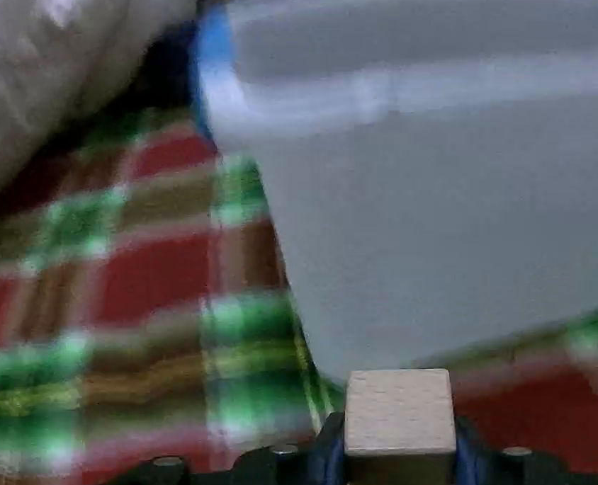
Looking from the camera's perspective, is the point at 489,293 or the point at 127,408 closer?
the point at 489,293

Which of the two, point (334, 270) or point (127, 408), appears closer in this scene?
point (334, 270)

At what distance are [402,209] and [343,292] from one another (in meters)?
0.042

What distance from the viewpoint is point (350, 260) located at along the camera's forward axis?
18.6 cm

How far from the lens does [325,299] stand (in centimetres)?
19.8

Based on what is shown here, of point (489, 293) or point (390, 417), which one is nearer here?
point (390, 417)

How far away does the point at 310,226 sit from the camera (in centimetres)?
17.5

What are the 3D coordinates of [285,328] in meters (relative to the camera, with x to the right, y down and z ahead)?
(-0.007, 0.043, 0.267)

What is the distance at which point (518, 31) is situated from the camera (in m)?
0.301

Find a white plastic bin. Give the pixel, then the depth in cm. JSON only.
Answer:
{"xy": [499, 187], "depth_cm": 17.1}

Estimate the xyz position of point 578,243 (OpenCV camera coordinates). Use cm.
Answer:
(11.6, -0.2, 19.9)

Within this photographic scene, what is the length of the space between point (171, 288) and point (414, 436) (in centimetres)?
22.0

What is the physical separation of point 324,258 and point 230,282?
0.131 metres

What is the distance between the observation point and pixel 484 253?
0.193 metres

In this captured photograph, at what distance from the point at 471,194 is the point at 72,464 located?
217 millimetres

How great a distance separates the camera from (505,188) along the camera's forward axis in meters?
0.172

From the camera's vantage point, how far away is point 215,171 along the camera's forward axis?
1.367 feet

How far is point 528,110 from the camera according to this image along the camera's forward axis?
0.485 feet

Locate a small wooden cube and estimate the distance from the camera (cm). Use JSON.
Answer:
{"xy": [398, 421], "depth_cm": 12.2}
